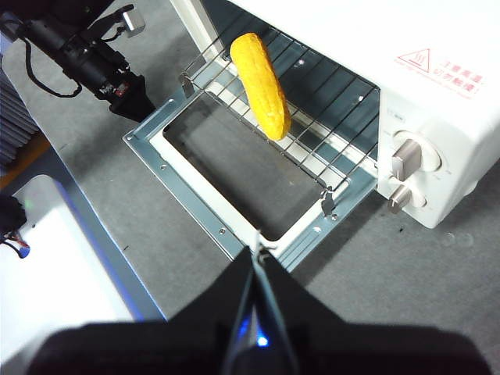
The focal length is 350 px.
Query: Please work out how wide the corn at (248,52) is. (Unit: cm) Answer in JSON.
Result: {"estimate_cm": 3.5}
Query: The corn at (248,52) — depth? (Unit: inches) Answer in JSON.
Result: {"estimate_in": 14.7}
